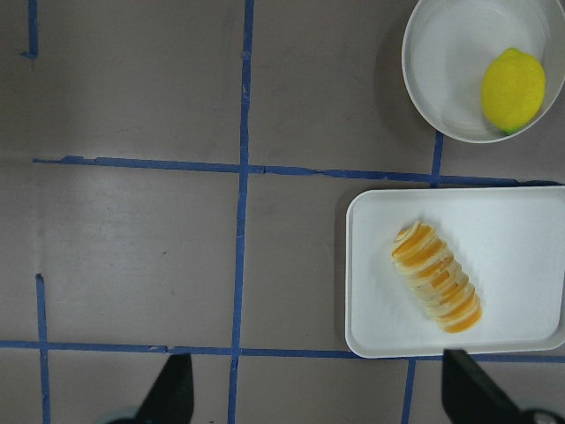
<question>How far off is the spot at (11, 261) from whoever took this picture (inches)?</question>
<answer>19.8 in</answer>
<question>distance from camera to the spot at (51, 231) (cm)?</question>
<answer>50.0 cm</answer>
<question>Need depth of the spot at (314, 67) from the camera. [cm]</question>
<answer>48.2 cm</answer>
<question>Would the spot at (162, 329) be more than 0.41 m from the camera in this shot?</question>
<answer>Yes</answer>
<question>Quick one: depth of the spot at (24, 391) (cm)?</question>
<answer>53.4 cm</answer>
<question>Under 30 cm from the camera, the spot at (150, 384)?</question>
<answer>No</answer>
